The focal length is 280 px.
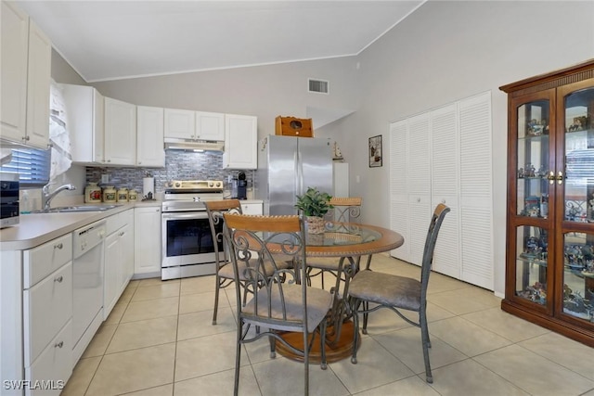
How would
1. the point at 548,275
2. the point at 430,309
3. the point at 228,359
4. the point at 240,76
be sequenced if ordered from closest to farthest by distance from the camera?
the point at 228,359, the point at 548,275, the point at 430,309, the point at 240,76

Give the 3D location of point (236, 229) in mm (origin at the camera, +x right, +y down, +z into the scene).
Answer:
(-292, 152, 1325)

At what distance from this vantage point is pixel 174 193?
140 inches

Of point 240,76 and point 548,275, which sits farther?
point 240,76

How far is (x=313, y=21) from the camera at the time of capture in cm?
344

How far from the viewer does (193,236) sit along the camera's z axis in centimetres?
331

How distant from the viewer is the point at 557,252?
2.05 meters

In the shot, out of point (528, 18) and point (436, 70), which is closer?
point (528, 18)

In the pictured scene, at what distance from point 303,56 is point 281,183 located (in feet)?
7.21

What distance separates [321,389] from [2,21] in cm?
251

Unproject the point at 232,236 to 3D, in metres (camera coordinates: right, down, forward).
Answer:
(-0.33, 0.20, 1.41)

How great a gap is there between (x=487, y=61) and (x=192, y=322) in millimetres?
3734

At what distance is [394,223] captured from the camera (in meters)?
4.10

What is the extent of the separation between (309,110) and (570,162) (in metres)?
3.57

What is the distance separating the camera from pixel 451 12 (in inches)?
126

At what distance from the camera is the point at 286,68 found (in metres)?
4.48

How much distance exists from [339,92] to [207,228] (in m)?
3.23

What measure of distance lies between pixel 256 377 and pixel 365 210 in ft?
11.9

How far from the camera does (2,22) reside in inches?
55.0

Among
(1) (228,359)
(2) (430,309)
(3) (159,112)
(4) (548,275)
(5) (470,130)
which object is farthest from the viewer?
(3) (159,112)

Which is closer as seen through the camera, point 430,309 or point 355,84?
point 430,309

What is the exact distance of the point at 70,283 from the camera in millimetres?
1462

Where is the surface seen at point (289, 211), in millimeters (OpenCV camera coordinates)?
(-109, 192, 3805)
